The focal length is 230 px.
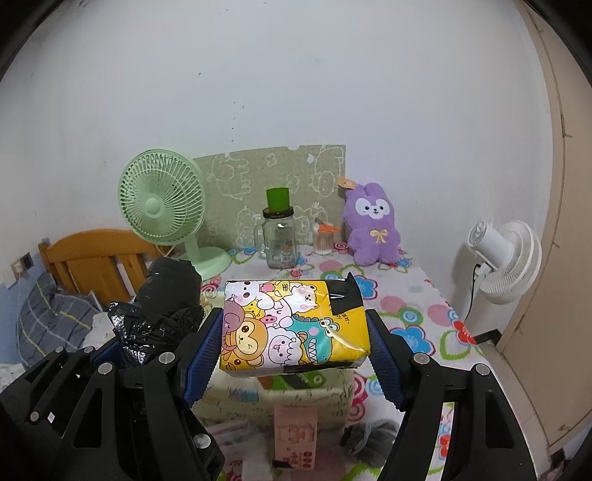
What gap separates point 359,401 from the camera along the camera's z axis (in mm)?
235

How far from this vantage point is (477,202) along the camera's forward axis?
608 mm

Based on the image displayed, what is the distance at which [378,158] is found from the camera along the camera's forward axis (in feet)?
1.864

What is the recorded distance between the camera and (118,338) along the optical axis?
0.081 meters

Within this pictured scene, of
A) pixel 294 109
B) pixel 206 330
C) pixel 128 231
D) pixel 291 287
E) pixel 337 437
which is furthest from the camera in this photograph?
pixel 128 231

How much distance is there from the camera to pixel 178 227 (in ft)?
1.406

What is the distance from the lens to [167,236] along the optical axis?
0.435 meters

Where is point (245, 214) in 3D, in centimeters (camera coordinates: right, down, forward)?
(-14.1, -11.3, 64.2)

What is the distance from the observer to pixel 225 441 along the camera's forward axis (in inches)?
6.52

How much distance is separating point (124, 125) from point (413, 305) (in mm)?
936

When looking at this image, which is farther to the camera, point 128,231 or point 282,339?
point 128,231

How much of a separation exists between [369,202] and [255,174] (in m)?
0.312

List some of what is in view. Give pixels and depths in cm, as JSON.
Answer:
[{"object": "pale green fabric storage box", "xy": [274, 402], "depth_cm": 17.1}, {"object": "floral tablecloth", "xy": [407, 307], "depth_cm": 38.5}, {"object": "purple plush rabbit", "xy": [372, 226], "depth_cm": 52.3}, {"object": "yellow cartoon-print tissue pack", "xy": [292, 328], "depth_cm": 10.2}, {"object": "green fan", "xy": [163, 211], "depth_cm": 39.6}, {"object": "cotton swab cup", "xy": [324, 239], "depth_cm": 58.2}]

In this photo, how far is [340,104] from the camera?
506mm

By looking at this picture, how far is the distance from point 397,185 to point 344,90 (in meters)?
0.312

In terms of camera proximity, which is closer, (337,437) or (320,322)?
(320,322)

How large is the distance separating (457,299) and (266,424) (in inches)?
36.93

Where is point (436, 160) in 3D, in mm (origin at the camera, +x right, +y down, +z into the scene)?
(438, -287, 559)
